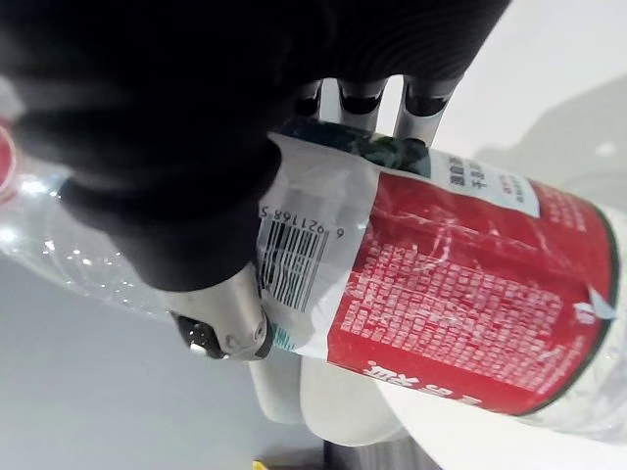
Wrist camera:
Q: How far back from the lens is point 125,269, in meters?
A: 0.091 meters
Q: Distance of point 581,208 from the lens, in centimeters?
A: 8.7 centimeters
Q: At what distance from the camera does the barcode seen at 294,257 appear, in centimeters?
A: 8.0 centimeters
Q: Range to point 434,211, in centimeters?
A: 7.7 centimeters
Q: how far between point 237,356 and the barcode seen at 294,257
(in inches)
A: 1.3 inches
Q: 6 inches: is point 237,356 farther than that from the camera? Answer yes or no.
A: No
